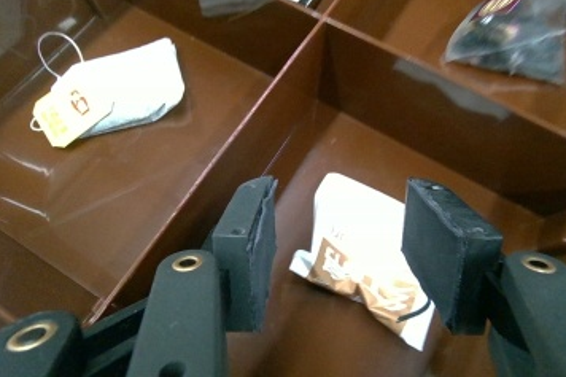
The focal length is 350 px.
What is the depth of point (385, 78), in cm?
13.2
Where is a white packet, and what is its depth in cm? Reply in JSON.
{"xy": [355, 264], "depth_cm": 13.1}
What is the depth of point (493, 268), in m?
0.068
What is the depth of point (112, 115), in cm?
15.1
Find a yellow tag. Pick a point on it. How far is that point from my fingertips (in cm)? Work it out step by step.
Where the fingertips would meet: pixel (339, 209), depth ≈ 11.4 cm
Yellow tag: pixel (70, 110), depth ≈ 15.2 cm
Forward = object depth − fingertip depth = 15.2 − 11.4 = 3.8 cm
Right of the fingertips ≈ -11.6 cm
Down from the fingertips ≈ -4.1 cm
Total distance = √(forward² + right² + down²) = √(3.8² + (-11.6)² + (-4.1)²) = 12.9 cm
